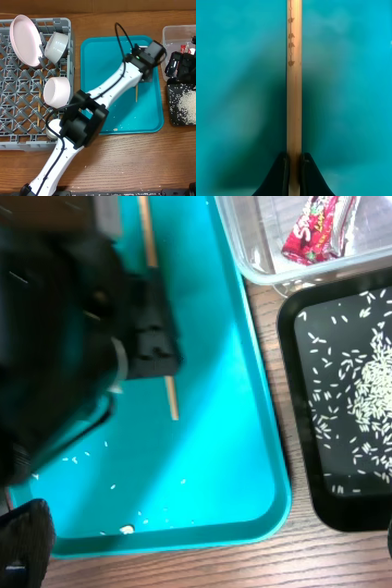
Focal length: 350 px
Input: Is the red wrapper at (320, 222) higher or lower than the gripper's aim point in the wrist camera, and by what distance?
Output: 7.6 cm up
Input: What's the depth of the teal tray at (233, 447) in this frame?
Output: roughly 31.9 cm
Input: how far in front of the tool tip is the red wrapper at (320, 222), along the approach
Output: roughly 21.7 cm
